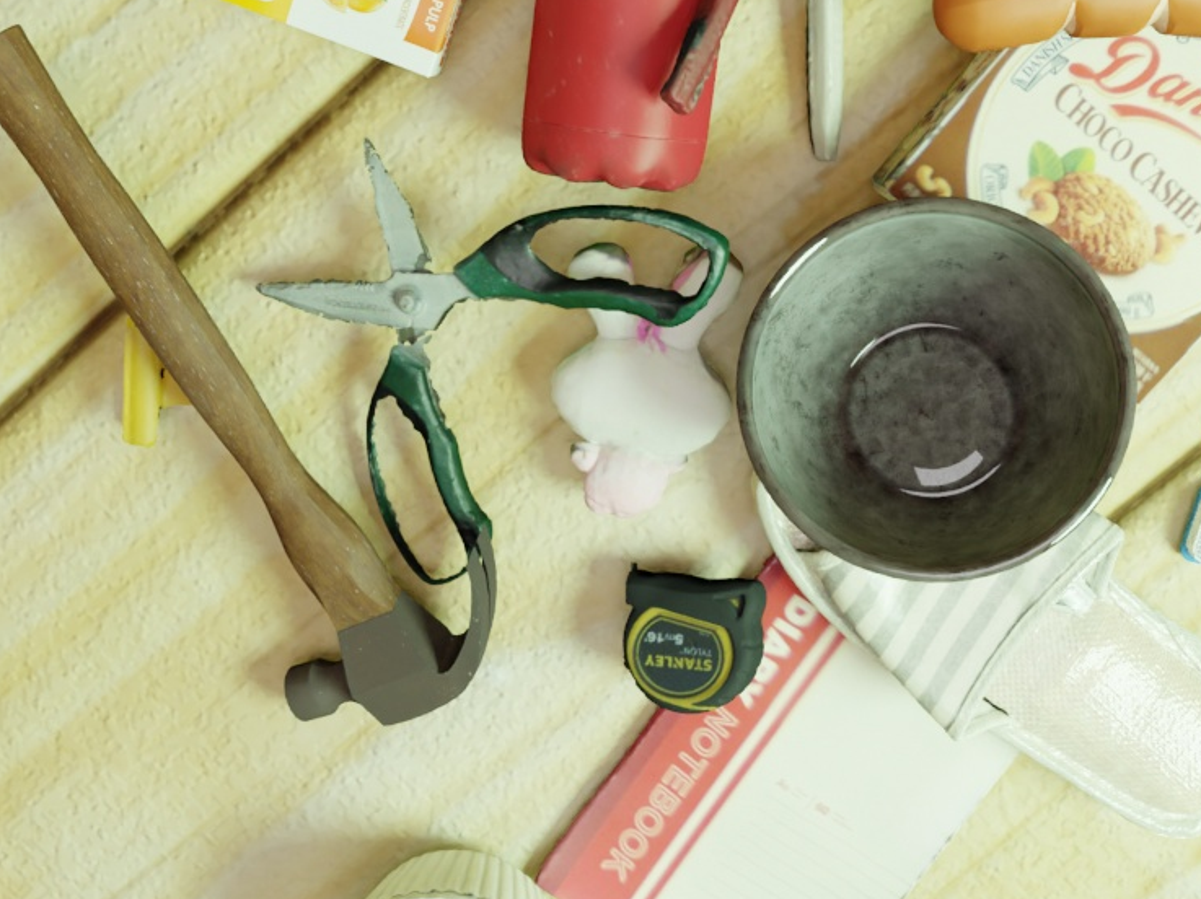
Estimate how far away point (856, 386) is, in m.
0.549
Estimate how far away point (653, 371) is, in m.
0.611
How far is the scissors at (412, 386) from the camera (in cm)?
61.5
